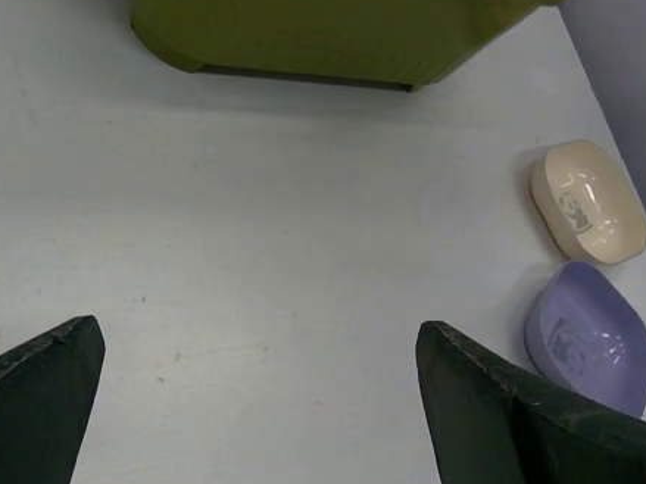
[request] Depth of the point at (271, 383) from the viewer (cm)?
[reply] Around 40.6 cm.
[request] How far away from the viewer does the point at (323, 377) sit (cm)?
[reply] Around 43.0 cm.
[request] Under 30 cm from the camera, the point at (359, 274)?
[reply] No.
